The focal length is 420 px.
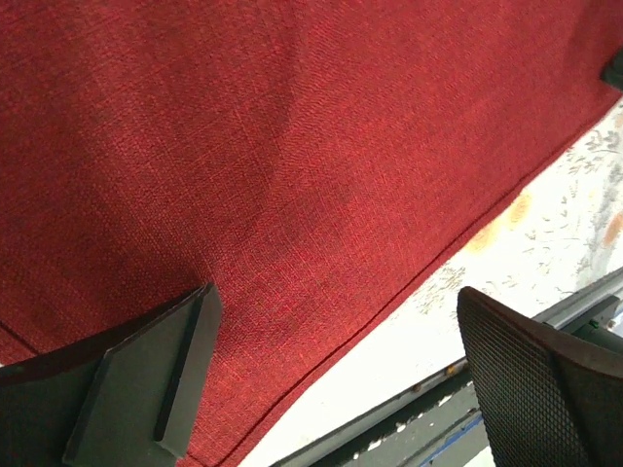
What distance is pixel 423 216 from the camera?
0.214 meters

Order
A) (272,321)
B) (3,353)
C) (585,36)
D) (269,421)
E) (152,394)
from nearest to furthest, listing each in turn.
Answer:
(152,394) → (3,353) → (272,321) → (269,421) → (585,36)

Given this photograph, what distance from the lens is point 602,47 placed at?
0.837 ft

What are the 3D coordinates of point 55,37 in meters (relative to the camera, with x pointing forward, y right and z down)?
(0.103, -0.060, -0.046)

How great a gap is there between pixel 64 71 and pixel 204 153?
0.041 m

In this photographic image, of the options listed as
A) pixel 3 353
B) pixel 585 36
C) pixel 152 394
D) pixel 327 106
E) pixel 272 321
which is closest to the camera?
pixel 152 394

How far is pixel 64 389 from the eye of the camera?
0.070 metres

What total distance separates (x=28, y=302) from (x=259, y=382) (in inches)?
3.86

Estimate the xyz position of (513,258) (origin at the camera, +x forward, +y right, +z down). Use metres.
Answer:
(0.294, 0.147, 0.018)

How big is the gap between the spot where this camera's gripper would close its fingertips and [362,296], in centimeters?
6.0

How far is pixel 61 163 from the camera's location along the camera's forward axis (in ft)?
0.372

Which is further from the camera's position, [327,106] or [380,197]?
[380,197]

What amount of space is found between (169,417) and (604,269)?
491mm

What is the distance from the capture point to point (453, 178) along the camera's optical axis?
0.708 ft

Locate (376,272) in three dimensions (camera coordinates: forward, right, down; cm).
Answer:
(20.6, 3.2, 2.0)

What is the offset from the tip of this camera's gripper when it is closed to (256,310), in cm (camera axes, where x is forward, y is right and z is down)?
(2.1, -3.0, 1.1)

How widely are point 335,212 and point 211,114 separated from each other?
2.60 inches

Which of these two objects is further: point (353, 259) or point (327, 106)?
point (353, 259)

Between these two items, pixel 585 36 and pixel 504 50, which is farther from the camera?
pixel 585 36

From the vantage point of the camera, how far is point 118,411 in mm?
86

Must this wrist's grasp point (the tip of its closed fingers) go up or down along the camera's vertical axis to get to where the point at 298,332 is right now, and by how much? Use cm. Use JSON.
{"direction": "down", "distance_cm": 2.4}

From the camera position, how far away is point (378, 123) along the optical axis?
171 millimetres

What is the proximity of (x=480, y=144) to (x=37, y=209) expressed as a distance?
19.8 cm

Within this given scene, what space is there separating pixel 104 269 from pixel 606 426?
129mm

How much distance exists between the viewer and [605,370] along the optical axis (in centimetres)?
6.8

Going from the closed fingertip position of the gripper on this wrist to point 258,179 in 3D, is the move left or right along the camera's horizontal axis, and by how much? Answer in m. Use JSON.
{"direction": "left", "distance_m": 0.026}

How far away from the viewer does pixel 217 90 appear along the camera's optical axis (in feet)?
0.422
